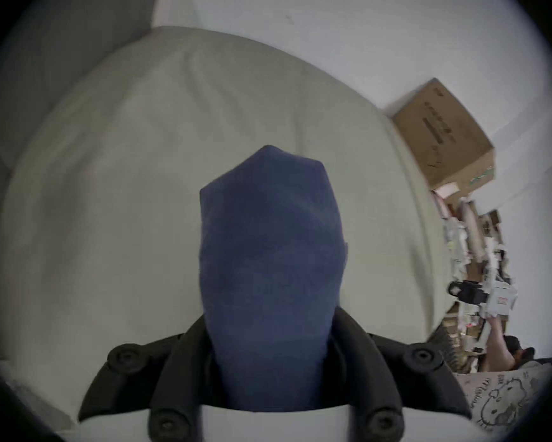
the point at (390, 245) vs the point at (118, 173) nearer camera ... point at (118, 173)
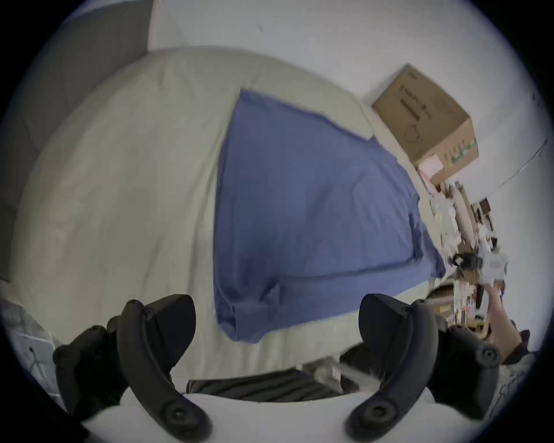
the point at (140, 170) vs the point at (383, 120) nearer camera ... point at (140, 170)
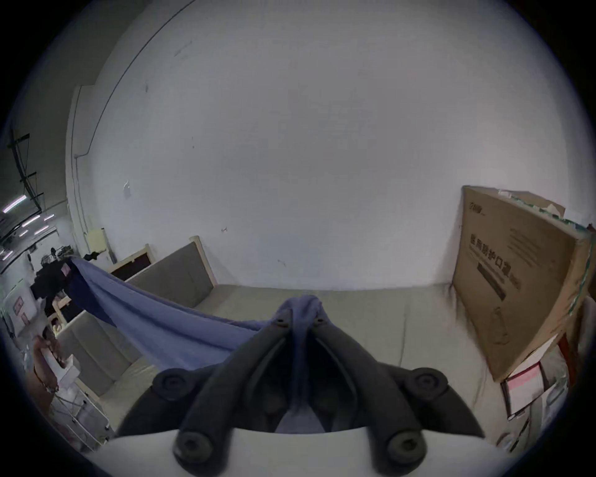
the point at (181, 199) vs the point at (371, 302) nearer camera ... point at (371, 302)
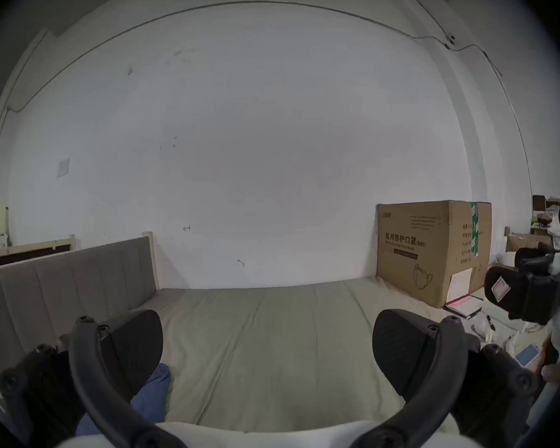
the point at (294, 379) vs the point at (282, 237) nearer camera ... point at (294, 379)
